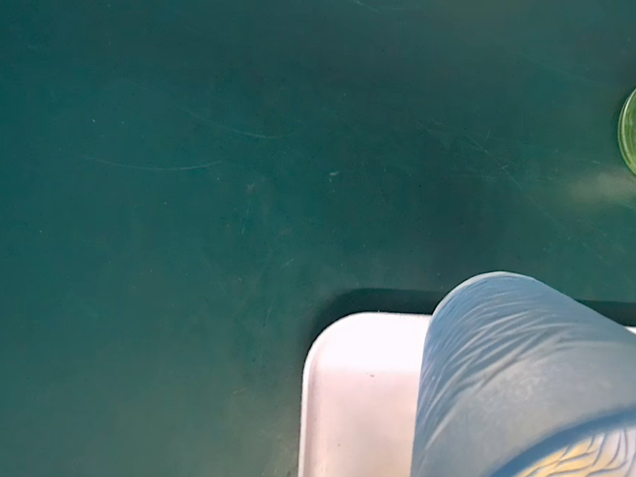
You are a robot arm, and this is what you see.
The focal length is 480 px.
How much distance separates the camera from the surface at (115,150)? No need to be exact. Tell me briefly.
28 centimetres from the camera.
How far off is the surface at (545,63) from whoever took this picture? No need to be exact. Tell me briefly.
25 centimetres or so.
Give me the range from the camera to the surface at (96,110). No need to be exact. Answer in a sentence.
It's roughly 28 centimetres from the lens.
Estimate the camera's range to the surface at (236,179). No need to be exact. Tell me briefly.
Maybe 27 centimetres.
